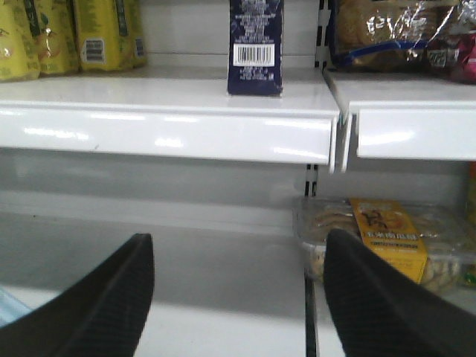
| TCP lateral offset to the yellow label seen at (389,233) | right 20.3cm |
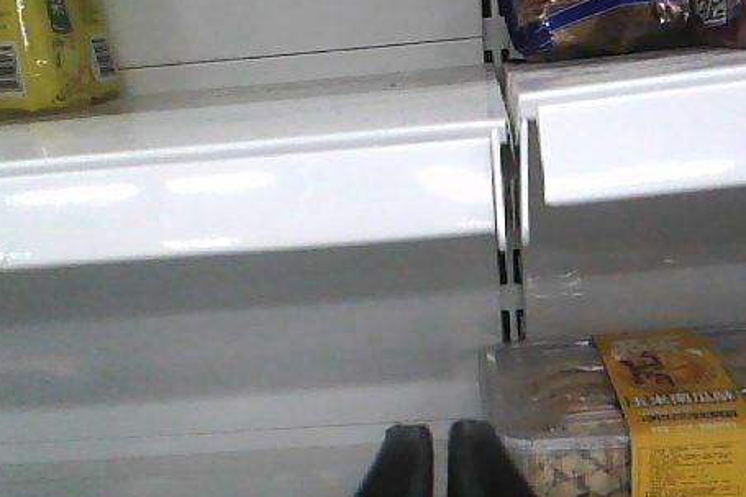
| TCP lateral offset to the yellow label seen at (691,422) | right 15.5cm |
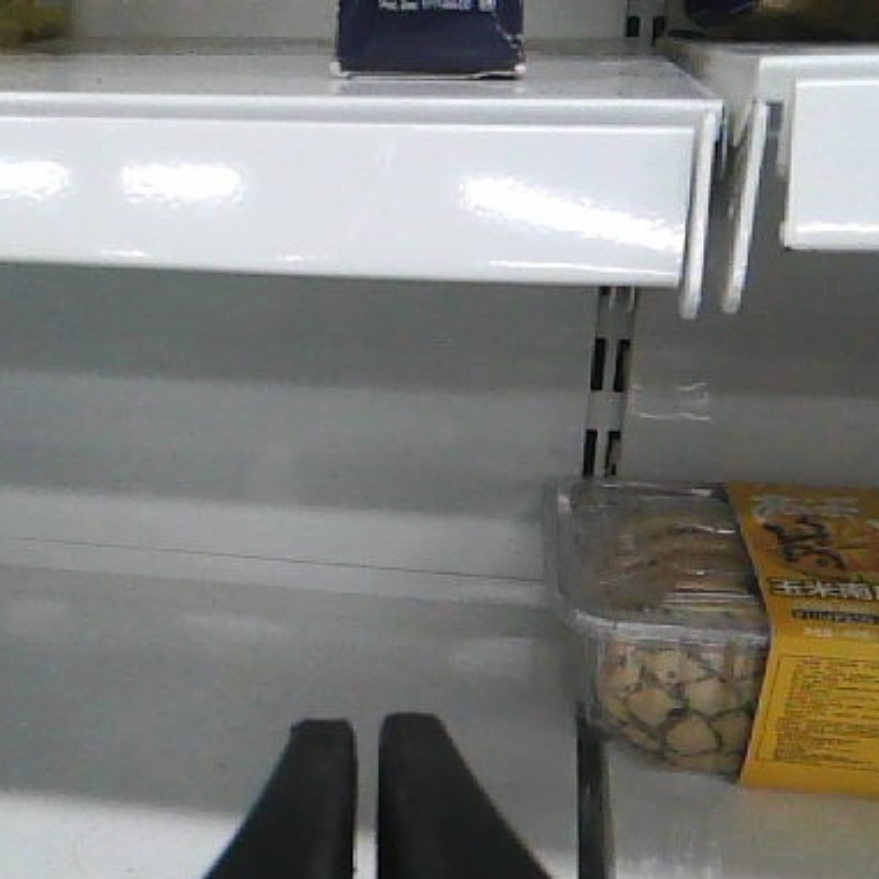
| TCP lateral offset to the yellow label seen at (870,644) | right 19.9cm |
